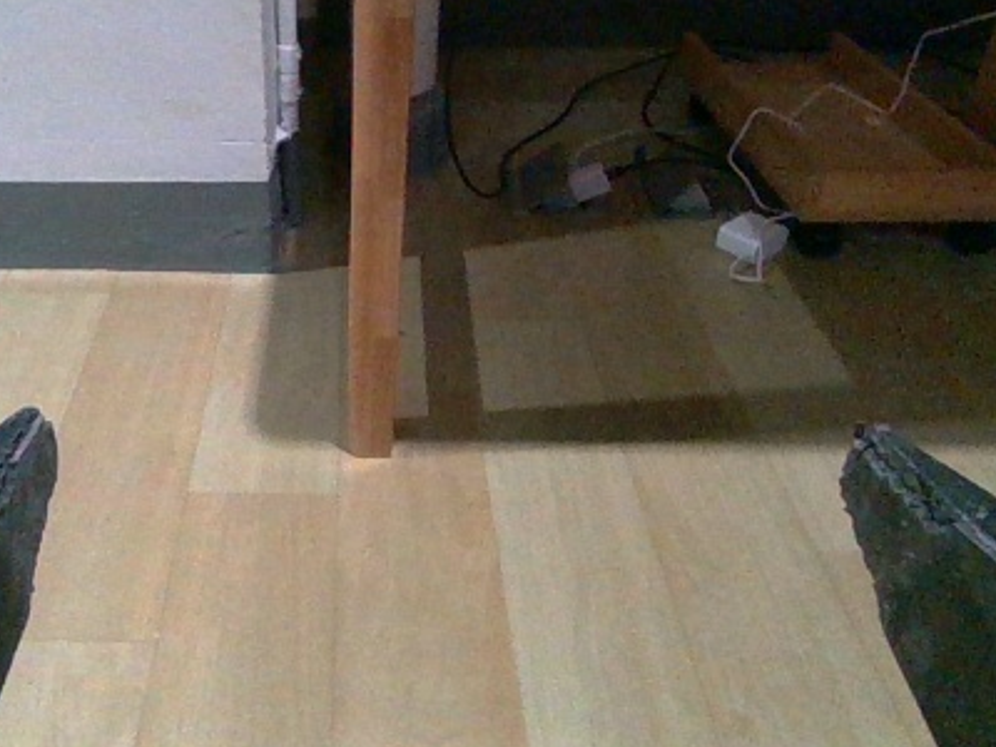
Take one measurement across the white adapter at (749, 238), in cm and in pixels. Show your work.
Physical span ~ 6.8 cm
Edge pixels: (722, 227), (782, 251)
Span in pixels = sqrt((782 - 722)**2 + (251 - 227)**2) = 65 px
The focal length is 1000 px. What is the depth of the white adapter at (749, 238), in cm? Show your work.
Depth = focal length * physical span / span in pixels = 1000 * 6.8 / 65 = 104.6 cm
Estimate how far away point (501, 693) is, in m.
0.655
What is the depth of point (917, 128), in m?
1.187
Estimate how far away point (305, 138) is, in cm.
121.9
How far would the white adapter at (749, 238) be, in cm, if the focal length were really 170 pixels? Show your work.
Depth = focal length * physical span / span in pixels = 170 * 6.8 / 65 = 17.8 cm
